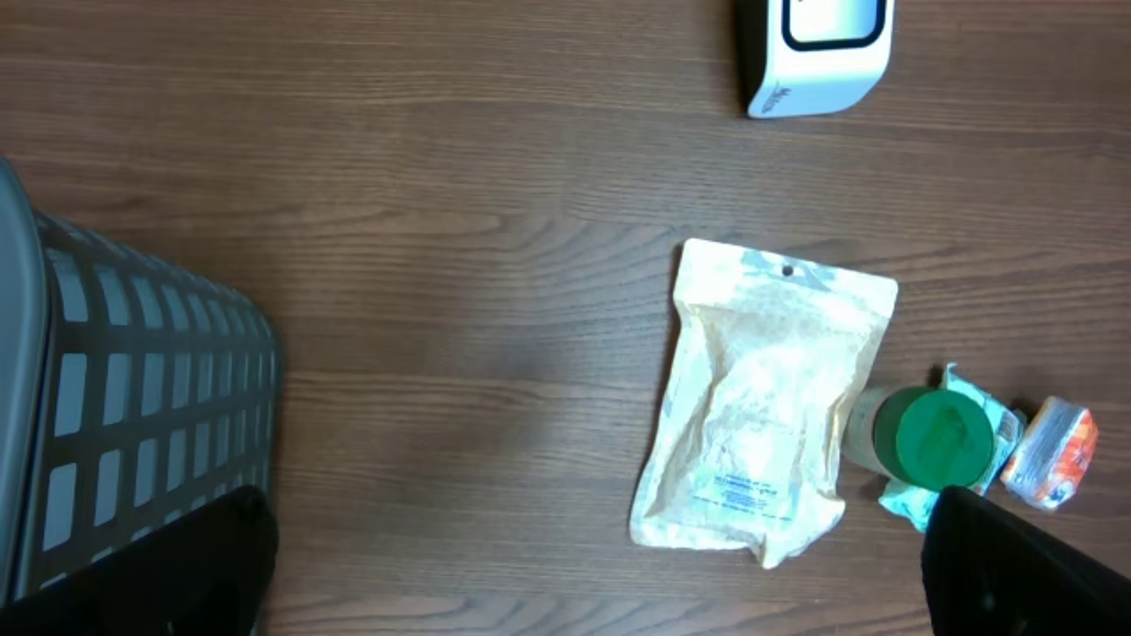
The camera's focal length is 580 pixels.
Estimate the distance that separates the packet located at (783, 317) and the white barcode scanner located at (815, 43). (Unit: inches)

7.4 inches

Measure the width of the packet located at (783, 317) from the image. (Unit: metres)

0.131 metres

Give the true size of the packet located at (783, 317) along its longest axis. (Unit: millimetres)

219 millimetres

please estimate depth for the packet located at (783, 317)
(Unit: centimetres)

41.9 centimetres

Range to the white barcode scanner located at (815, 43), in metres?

0.385 metres

